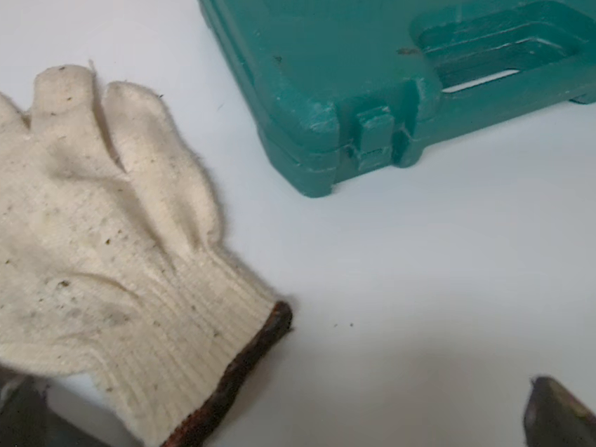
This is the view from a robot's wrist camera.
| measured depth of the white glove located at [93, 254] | 19.4 cm. |
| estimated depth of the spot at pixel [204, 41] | 28.5 cm. |
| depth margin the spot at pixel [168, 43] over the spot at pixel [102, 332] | 10.5 cm. |
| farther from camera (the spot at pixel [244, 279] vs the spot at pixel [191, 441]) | The spot at pixel [244, 279]. |
